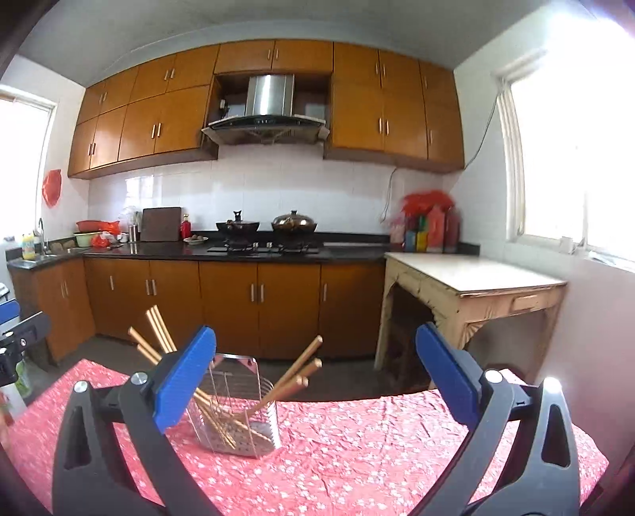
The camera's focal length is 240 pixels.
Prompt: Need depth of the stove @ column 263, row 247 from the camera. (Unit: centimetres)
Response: Roughly 156.5 centimetres.

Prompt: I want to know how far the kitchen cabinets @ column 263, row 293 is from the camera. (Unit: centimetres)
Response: The camera is 143.1 centimetres from the kitchen cabinets @ column 263, row 293.

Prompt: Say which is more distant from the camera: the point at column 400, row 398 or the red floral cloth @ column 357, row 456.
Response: The point at column 400, row 398, it's more distant.

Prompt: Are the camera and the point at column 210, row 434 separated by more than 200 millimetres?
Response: Yes

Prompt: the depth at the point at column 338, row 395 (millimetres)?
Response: Around 1246 millimetres.

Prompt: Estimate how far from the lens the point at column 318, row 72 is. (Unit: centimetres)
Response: About 139.9 centimetres from the camera.

